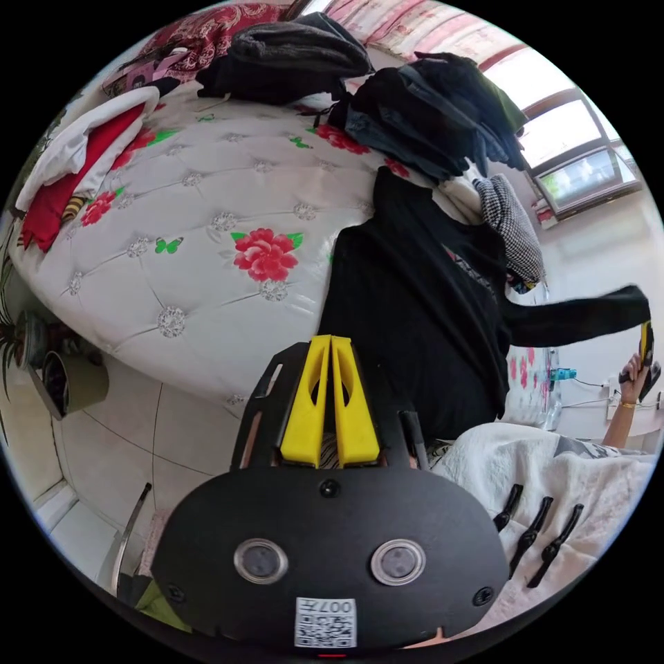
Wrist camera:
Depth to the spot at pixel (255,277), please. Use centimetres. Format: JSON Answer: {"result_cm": 21.2}
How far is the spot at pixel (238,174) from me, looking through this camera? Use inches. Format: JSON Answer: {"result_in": 8.6}
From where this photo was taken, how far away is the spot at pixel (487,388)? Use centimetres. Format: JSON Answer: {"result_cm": 35.3}
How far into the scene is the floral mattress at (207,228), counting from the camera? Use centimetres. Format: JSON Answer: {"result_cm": 19.5}
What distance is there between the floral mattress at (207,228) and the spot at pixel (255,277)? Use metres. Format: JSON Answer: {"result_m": 0.099}
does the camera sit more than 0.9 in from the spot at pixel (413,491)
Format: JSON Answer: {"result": true}
